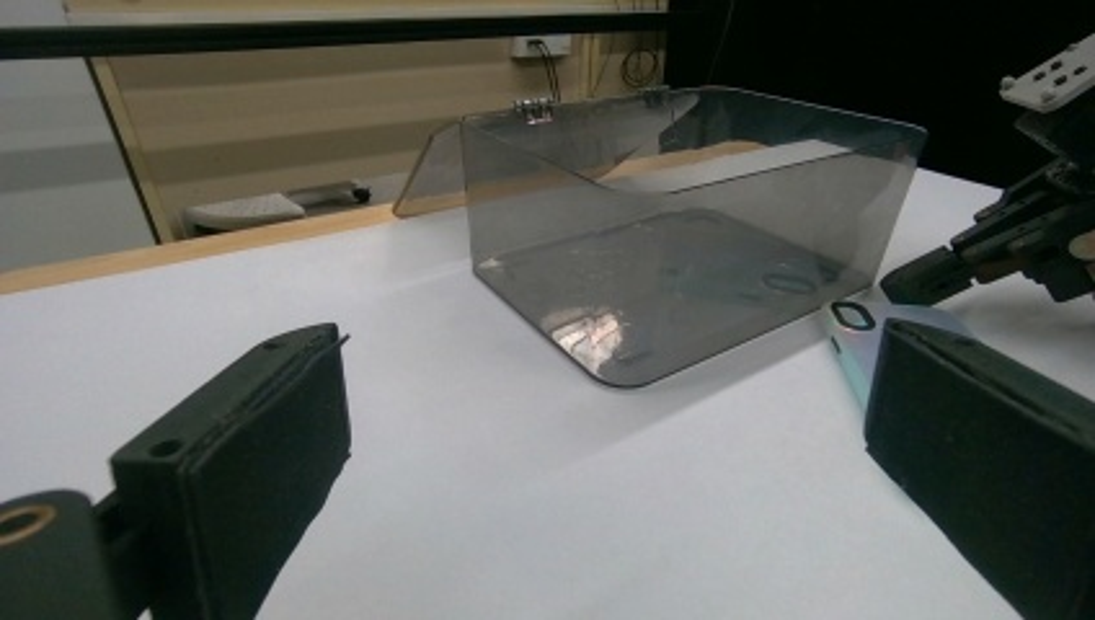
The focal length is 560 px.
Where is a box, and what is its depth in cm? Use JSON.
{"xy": [683, 213], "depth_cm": 22.5}
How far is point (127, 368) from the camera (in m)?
0.28
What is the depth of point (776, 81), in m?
1.49
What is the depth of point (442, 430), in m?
0.24
